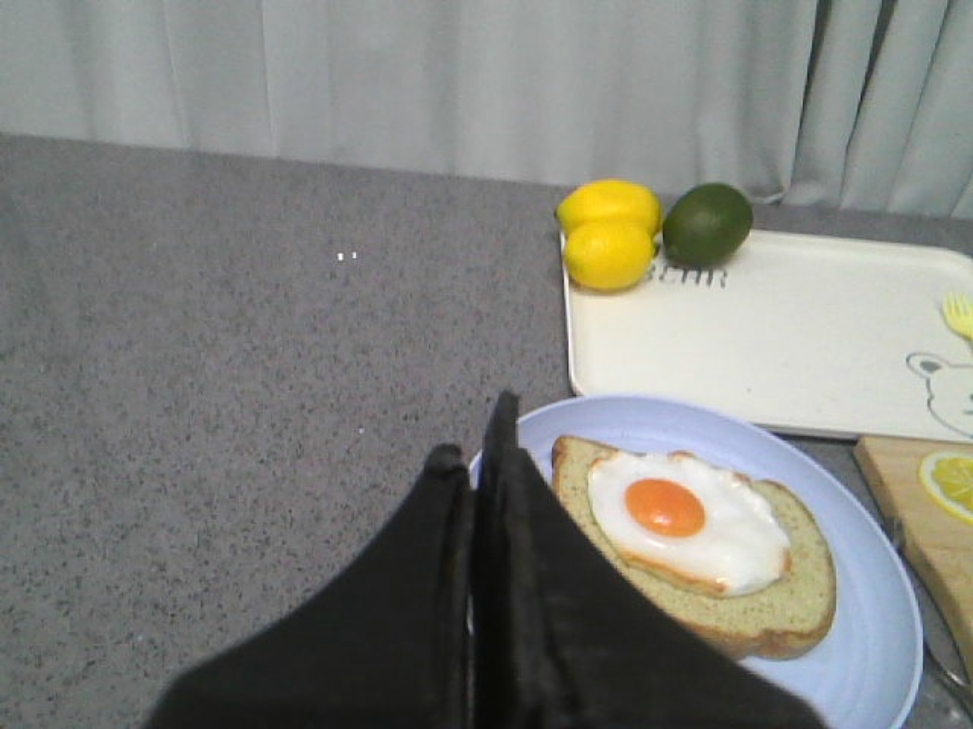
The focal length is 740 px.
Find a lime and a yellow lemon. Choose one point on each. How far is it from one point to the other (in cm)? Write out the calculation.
Lime: pixel (707, 224), depth ≈ 61.0 cm
Yellow lemon: pixel (610, 254), depth ≈ 57.3 cm
Offset across the image ≈ 9.0 cm
Depth offset = 61.0 − 57.3 = 3.7 cm
Straight-line distance = √(offset across the image² + depth offset²) = √(9.0² + 3.7²) = 9.7 cm
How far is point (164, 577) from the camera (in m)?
0.370
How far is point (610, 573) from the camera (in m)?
0.082
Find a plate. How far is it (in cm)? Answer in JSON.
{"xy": [859, 676], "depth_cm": 34.2}
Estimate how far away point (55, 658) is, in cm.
33.5
